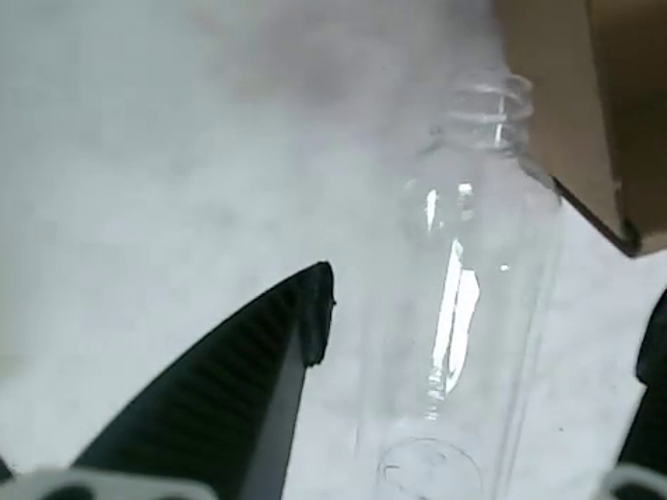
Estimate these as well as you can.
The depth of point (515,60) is 15.4 centimetres.
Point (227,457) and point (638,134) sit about 12.4 centimetres from each other.
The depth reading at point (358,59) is 15.9 centimetres.
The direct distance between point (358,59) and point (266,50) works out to 2.3 centimetres.
